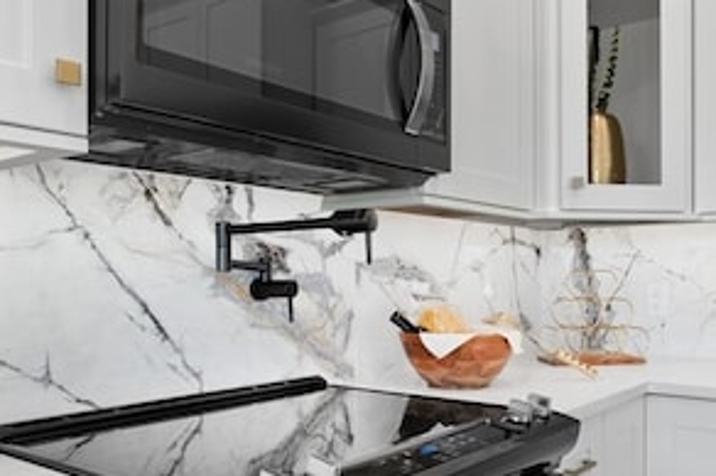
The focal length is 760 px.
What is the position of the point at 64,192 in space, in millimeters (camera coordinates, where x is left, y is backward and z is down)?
(493, -1372, -74)

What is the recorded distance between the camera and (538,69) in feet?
7.09

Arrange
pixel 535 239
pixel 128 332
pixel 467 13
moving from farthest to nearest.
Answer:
pixel 535 239
pixel 467 13
pixel 128 332

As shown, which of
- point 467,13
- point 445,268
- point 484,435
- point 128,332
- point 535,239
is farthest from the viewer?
point 535,239

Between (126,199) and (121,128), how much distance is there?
0.39 meters

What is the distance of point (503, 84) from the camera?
201cm

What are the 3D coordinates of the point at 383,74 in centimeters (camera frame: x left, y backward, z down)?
(-5, -143, -30)

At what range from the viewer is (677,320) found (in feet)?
7.94

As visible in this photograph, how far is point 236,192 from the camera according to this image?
5.47 feet

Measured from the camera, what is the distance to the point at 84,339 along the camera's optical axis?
1373 mm

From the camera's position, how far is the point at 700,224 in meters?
2.40

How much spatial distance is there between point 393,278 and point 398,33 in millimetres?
789

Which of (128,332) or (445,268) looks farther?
(445,268)

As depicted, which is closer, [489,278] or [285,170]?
[285,170]

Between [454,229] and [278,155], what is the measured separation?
3.51ft

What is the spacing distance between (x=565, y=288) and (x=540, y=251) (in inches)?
6.3

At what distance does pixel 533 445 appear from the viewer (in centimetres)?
122

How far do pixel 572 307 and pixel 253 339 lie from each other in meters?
1.36

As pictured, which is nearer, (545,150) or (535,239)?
(545,150)

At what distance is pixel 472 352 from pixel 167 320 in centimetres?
68

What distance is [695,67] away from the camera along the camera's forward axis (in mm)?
2224

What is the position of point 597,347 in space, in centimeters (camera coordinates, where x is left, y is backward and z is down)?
(-84, -254, 38)

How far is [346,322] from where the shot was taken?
192cm
